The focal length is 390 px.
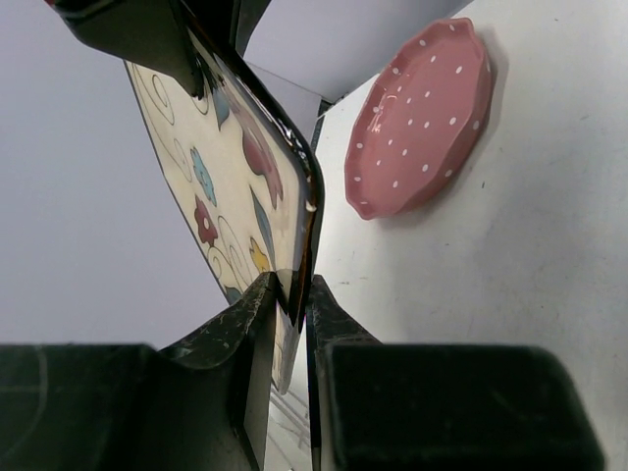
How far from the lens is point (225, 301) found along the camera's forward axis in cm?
60.9

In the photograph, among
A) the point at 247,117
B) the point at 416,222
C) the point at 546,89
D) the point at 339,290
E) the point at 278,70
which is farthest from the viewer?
the point at 278,70

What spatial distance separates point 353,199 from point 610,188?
242 millimetres

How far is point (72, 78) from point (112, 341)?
373mm

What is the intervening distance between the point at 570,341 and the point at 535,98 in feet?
0.531

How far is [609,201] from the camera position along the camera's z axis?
0.650ft

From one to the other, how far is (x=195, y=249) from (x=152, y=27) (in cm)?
52.7

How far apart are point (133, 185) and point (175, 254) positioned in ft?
0.381

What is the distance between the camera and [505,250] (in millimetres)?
248

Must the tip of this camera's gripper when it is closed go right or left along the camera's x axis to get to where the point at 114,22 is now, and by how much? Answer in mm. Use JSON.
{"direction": "left", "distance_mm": 34}

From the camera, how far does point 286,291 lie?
12.3 centimetres

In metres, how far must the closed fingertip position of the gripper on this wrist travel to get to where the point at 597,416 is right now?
0.158

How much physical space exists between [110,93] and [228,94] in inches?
21.27

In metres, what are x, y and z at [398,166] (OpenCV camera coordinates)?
(0.089, -0.071, 0.373)

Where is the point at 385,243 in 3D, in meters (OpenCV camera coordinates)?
(0.076, 0.004, 0.375)

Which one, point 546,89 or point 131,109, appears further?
point 131,109

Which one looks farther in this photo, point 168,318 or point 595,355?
point 168,318

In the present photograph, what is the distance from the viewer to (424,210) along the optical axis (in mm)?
334

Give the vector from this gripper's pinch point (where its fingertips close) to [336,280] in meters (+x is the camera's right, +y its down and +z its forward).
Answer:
(0.039, 0.030, 0.294)

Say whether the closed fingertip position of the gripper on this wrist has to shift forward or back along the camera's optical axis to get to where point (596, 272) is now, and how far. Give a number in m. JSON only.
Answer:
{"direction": "forward", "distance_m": 0.046}

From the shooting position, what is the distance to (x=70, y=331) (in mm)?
520

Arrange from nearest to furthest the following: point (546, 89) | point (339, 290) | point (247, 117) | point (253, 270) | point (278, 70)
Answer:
1. point (247, 117)
2. point (253, 270)
3. point (546, 89)
4. point (339, 290)
5. point (278, 70)

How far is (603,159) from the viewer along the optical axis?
20.7cm

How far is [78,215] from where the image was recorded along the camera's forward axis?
527mm

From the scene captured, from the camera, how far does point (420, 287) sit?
311 mm

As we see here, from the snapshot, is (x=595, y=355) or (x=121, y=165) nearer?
(x=595, y=355)

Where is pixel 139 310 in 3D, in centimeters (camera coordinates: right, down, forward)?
(-24.3, 10.4, 55.8)
